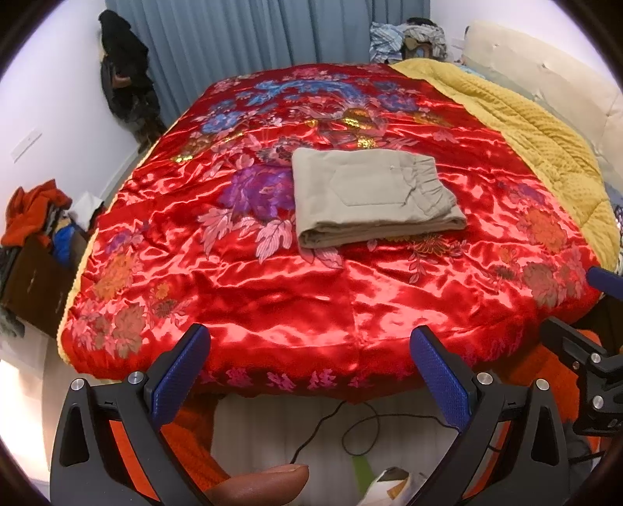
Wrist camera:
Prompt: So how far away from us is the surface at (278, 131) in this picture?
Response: The depth is 57.2cm.

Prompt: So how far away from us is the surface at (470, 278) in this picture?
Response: The depth is 29.9cm.

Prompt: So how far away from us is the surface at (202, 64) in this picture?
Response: The depth is 167.5cm.

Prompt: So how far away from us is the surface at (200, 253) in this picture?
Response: The depth is 37.7cm.

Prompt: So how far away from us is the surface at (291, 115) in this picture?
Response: The depth is 67.1cm.

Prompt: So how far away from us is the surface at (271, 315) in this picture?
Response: The depth is 29.7cm.

